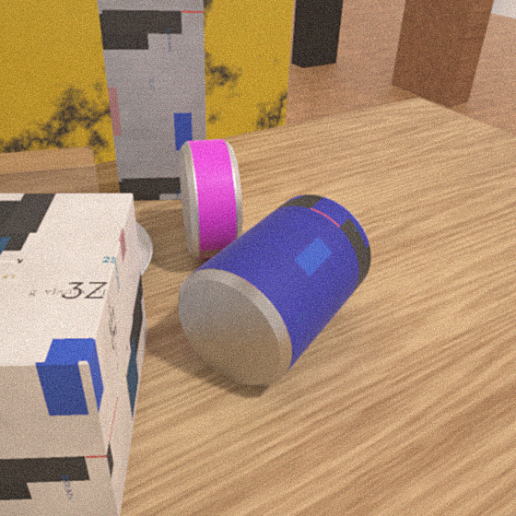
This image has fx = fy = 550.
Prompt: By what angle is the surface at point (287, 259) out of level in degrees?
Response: 23

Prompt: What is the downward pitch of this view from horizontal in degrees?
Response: 34

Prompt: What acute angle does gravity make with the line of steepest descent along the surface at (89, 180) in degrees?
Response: 0

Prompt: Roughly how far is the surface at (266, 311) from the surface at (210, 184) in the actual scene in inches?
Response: 4.9

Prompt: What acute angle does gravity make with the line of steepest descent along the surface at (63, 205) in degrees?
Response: 90

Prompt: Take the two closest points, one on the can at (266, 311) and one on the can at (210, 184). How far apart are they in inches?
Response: 0.6

